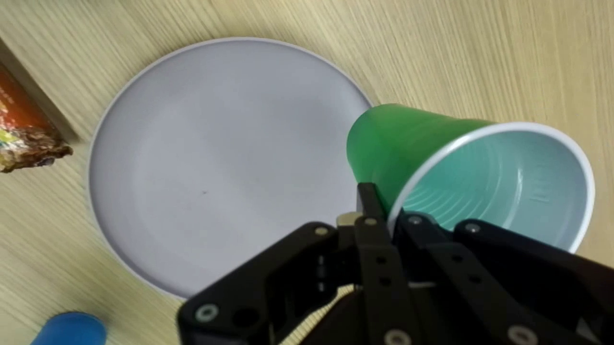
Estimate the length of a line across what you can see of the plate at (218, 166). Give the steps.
Physical span ≈ 25.3 cm
Edges: (94, 218), (356, 85)
Span in pixels = √((356 - 94)² + (218 - 85)²) = 294 px
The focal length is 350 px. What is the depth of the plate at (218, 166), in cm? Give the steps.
Depth = focal length · physical span / span in pixels = 350 · 25.3 / 294 = 30.1 cm
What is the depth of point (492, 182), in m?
0.19
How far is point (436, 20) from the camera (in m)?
0.30
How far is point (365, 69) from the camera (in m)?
0.31
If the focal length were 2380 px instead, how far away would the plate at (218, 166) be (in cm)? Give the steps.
Depth = focal length · physical span / span in pixels = 2380 · 25.3 / 294 = 204.8 cm
